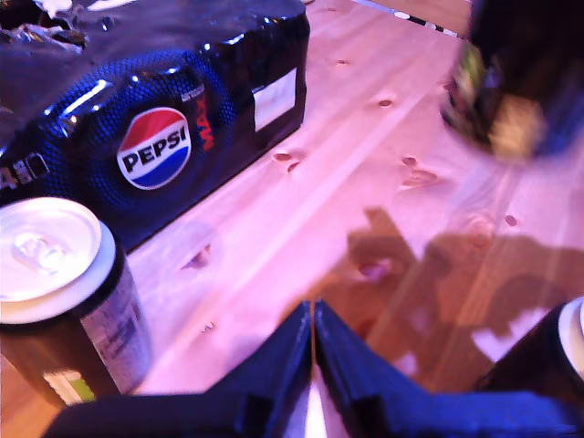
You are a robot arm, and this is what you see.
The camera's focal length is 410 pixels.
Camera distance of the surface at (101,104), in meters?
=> 0.24 m.
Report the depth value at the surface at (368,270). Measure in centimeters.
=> Estimated at 32 cm.
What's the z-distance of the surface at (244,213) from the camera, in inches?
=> Roughly 14 in.
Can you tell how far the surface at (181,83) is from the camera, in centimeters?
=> The depth is 28 cm.
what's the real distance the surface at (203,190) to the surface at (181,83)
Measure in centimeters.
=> Close to 9 cm.
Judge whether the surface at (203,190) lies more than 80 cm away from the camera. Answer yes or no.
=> no
